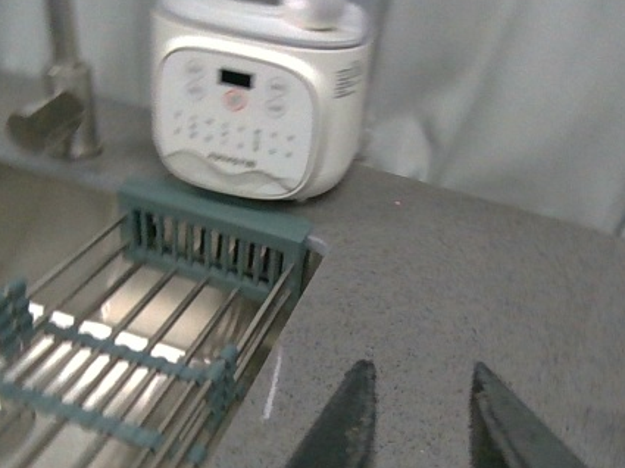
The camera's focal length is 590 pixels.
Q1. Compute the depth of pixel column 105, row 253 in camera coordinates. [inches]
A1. 24.6in, roughly.

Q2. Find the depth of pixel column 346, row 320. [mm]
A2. Roughly 483mm from the viewpoint.

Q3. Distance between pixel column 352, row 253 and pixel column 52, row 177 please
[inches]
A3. Straight line: 12.7in.

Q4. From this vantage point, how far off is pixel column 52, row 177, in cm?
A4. Maybe 63.3cm.

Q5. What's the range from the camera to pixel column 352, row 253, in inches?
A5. It's 22.4in away.

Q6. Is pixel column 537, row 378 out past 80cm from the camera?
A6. No

